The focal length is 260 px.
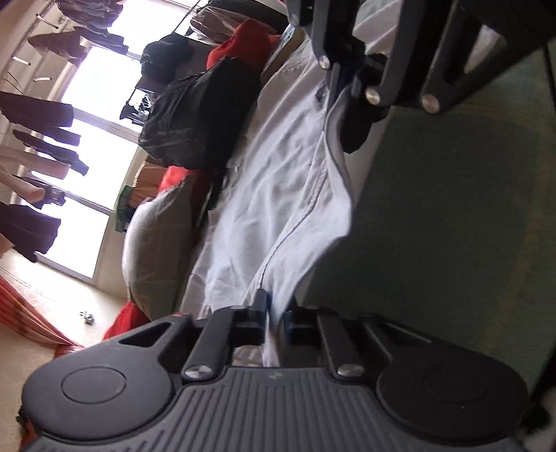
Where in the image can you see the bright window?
(95, 86)

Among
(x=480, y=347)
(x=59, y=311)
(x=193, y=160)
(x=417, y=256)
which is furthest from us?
(x=59, y=311)

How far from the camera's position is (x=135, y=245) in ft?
2.40

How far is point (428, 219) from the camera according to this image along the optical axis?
10.9cm

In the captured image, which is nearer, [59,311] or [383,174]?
[383,174]

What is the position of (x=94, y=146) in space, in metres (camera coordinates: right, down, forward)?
(-1.792, -0.866, 2.001)

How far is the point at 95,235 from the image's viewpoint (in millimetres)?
2161

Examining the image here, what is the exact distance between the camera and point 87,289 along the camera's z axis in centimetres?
209.2

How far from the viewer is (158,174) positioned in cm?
167.3

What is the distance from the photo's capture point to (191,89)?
1.998 ft

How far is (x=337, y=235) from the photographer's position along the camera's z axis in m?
0.11

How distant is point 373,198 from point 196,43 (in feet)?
6.87

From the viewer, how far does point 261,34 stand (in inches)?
31.25

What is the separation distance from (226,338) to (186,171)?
713mm

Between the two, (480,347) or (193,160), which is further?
(193,160)

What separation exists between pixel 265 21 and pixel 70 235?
265.2 cm

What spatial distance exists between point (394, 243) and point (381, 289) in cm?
2.4

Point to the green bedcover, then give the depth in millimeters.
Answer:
(451, 215), 98 millimeters

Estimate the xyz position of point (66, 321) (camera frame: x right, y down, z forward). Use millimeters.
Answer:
(-1651, 694, 1464)

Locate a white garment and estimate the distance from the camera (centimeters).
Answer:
(285, 181), 26.4 centimeters
